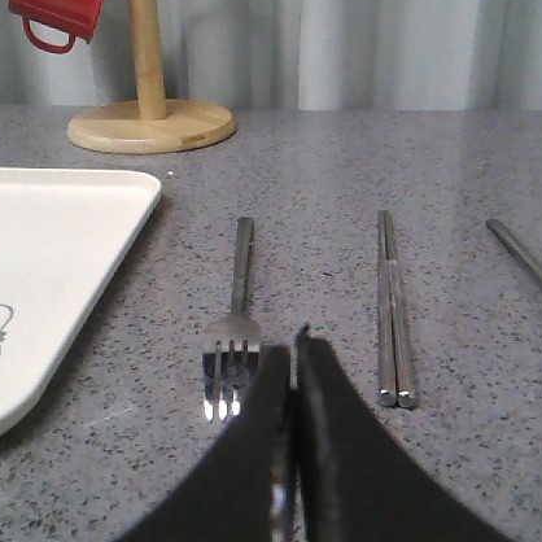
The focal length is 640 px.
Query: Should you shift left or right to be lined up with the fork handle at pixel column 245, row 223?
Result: left
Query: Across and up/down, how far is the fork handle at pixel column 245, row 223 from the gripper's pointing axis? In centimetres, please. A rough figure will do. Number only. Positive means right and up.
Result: (-3, -7)
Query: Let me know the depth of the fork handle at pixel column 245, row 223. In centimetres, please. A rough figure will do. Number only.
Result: 40
